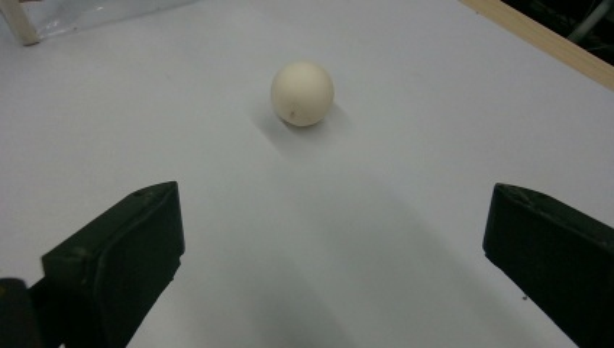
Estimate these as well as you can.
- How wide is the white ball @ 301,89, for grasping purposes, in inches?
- Around 1.5 inches
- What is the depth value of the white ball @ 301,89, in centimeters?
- Around 18.2 centimeters
